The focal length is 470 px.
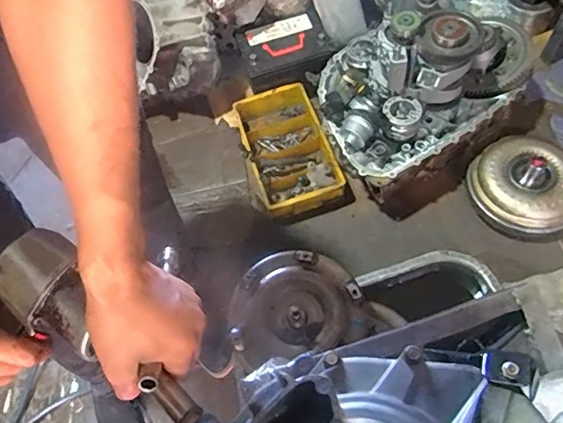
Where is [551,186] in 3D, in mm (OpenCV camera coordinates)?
(621, -58, 1076)

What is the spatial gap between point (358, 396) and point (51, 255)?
0.303 meters

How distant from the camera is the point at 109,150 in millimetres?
331

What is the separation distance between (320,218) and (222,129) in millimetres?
419

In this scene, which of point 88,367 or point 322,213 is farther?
point 322,213

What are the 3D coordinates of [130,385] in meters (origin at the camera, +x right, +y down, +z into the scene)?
(-0.118, 0.136, 0.366)

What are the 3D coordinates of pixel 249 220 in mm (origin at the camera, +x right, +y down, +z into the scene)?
(-81, 23, 1185)

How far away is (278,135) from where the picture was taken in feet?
4.198

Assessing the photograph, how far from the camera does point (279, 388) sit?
1.118ft

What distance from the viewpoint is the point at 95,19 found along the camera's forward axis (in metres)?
0.297

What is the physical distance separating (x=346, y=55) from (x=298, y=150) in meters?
0.268

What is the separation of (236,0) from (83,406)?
103.5 cm

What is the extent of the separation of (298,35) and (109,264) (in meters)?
1.068

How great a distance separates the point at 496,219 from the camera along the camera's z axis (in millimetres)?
1073

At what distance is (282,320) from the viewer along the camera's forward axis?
2.767ft

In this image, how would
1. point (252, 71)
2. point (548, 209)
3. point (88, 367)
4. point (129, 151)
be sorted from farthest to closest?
point (252, 71), point (548, 209), point (88, 367), point (129, 151)

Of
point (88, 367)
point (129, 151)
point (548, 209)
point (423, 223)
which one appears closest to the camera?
point (129, 151)

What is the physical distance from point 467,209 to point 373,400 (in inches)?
33.80

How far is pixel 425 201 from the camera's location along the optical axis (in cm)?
118.5

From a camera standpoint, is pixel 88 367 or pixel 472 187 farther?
pixel 472 187

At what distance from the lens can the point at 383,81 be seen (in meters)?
1.075

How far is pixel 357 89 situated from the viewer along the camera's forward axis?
1022 millimetres

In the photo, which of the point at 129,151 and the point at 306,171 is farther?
the point at 306,171
